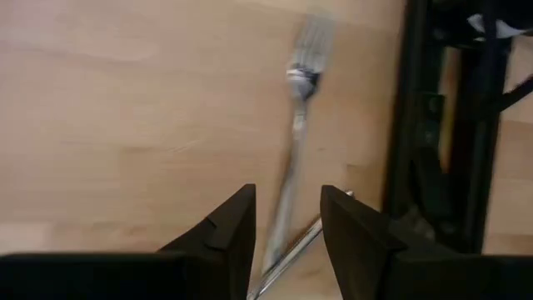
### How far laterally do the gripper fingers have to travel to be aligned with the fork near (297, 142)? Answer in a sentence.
The lateral offset of the fork near (297, 142) from the gripper fingertips is 1.1 centimetres right.

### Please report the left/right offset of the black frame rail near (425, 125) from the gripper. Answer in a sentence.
The left/right gap between the gripper fingers and the black frame rail near (425, 125) measures 10.4 centimetres right.

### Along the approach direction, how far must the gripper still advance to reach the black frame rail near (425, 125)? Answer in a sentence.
The forward offset of the black frame rail near (425, 125) from the gripper's fingertips along the gripper's axis is 9.3 centimetres.

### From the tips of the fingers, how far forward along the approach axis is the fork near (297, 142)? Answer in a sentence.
Measured along the approach axis, the fingertips are short of the fork near (297, 142) by 8.0 centimetres.

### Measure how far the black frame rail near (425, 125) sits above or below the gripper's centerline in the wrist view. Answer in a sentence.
In the gripper's frame, the black frame rail near (425, 125) sits relative to its pointing line, up or down, at 0.5 centimetres up.

